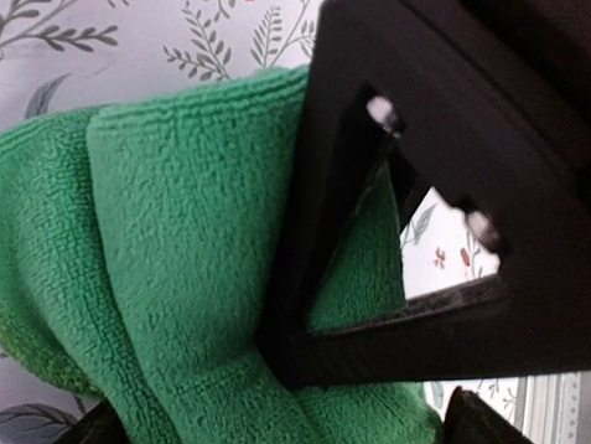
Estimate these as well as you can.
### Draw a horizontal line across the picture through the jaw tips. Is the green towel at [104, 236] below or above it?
Above

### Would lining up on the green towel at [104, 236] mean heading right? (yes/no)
No

